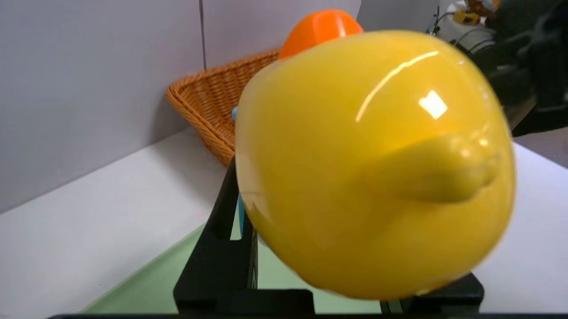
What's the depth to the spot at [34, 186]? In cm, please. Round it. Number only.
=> 33
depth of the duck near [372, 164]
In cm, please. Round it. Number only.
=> 6
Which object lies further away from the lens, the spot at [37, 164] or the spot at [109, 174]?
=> spot at [109, 174]
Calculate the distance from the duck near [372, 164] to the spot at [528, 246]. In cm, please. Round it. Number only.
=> 45
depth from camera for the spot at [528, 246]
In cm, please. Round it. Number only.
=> 37
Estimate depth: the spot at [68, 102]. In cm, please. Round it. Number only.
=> 30
